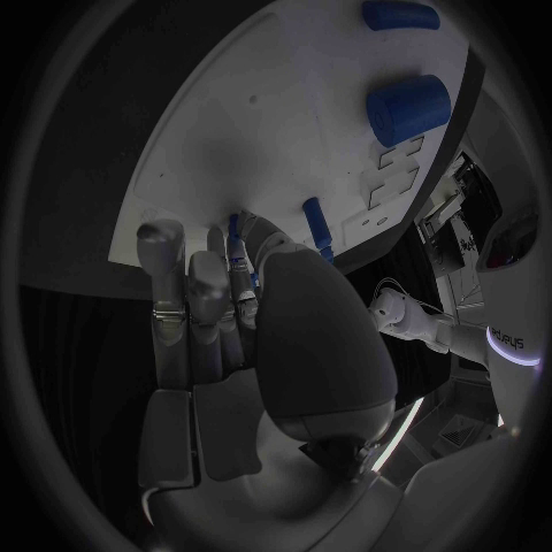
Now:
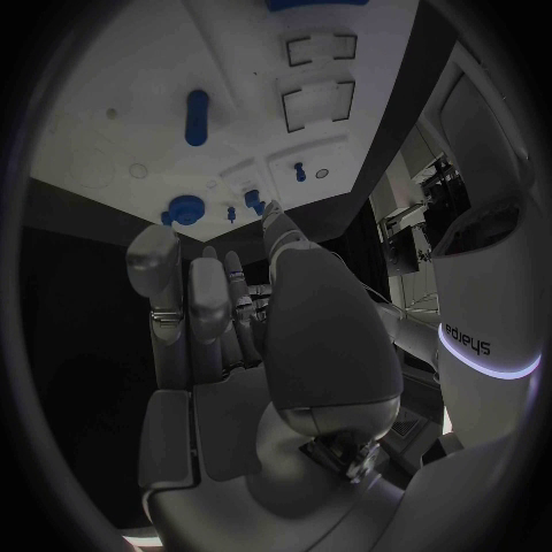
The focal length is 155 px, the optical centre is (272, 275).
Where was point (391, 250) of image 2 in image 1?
[434, 249]
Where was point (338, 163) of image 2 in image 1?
[394, 209]
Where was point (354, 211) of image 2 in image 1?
[401, 232]
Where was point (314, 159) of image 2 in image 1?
[377, 213]
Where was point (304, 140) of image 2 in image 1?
[371, 203]
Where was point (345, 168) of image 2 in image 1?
[398, 209]
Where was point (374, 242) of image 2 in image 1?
[417, 247]
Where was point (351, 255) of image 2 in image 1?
[396, 266]
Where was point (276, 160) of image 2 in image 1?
[350, 222]
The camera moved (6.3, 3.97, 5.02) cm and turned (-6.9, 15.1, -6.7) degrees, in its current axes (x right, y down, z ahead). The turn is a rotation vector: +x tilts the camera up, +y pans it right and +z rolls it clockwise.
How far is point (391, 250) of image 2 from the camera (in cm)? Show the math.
In image 1: (434, 249)
Lens distortion: too large to triangulate
Depth by eye ~ 132.0 cm
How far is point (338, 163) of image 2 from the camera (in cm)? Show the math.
In image 1: (394, 209)
Lens distortion: too large to triangulate
Depth by eye ~ 20.8 cm
